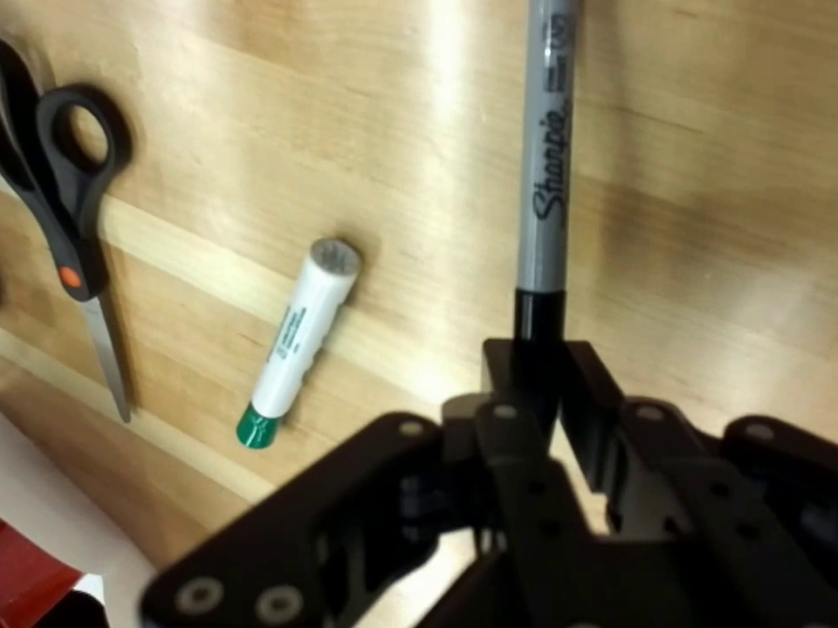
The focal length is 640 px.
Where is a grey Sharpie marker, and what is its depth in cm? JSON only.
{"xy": [550, 55], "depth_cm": 14.3}
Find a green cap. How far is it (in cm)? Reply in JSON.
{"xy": [255, 426], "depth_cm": 27.5}
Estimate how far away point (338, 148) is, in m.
0.203
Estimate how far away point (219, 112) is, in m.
0.218
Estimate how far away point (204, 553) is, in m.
0.088
